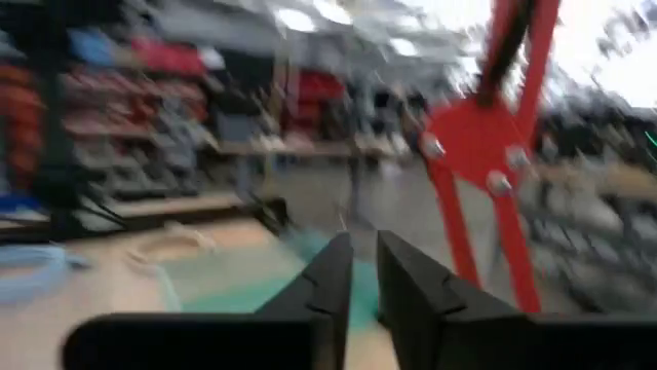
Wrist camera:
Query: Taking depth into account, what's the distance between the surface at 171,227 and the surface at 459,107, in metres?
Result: 0.62m
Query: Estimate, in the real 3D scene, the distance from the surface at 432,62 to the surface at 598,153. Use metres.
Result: 2.12m
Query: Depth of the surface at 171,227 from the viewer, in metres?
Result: 0.64m
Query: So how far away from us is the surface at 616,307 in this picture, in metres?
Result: 2.12m
